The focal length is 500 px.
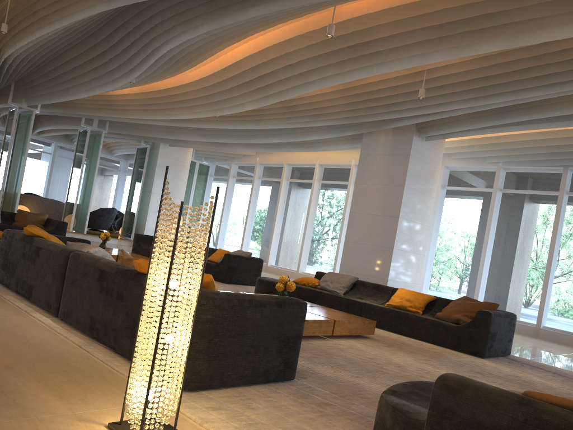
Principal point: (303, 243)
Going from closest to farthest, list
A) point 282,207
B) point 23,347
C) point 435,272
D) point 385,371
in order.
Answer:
point 23,347 → point 385,371 → point 435,272 → point 282,207

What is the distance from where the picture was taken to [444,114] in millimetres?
8277

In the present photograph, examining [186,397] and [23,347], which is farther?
[23,347]

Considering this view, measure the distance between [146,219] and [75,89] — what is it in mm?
5516

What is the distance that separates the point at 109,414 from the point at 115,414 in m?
0.03

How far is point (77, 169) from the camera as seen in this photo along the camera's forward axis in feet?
50.0

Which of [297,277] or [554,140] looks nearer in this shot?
[554,140]

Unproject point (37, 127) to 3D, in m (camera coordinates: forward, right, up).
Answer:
(18.56, -9.95, 4.33)

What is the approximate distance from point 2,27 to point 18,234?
487 centimetres

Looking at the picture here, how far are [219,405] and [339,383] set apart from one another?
117 centimetres

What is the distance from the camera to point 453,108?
7.78 meters

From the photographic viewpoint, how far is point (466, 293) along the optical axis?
11.4 meters

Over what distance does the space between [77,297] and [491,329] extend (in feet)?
15.0

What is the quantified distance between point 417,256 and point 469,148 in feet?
9.46

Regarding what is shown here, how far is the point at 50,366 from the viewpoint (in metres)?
2.90

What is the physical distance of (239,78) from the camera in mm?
9327

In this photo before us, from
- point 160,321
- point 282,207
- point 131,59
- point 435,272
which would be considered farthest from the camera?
point 282,207

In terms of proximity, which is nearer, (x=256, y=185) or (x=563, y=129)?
(x=563, y=129)

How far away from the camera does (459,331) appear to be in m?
6.18

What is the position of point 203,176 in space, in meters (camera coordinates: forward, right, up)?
(18.28, -3.67, 2.47)

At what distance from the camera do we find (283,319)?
10.8ft

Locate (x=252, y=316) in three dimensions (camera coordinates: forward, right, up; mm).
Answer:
(3076, -320, -452)

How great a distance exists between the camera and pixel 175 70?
9536 mm
